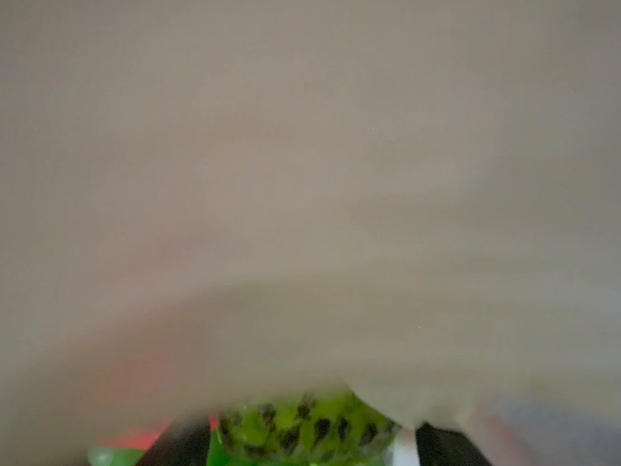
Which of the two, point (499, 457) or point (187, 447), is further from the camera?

point (499, 457)

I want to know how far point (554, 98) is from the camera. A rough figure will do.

16 cm

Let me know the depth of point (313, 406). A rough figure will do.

11 cm

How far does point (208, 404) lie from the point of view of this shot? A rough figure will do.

15 cm

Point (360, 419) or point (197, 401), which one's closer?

point (360, 419)

